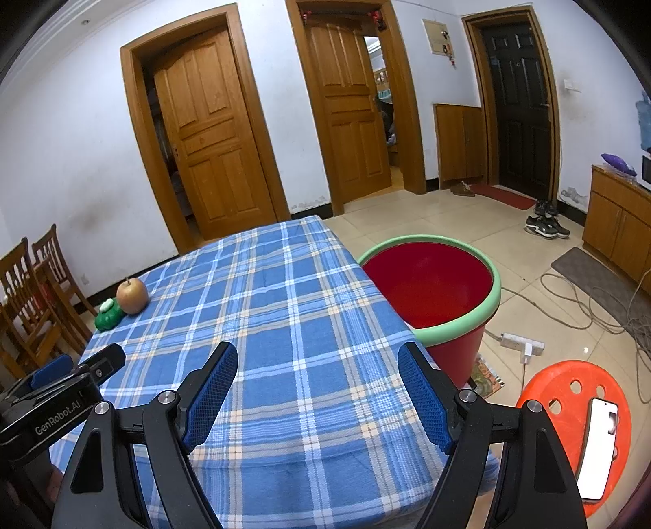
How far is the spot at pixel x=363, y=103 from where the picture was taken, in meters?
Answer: 1.976 m
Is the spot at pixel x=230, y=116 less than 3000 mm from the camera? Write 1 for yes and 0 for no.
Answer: 1
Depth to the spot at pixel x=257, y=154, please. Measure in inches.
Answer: 72.0 in
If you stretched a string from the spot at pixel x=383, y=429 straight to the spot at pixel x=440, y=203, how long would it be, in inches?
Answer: 85.2 in
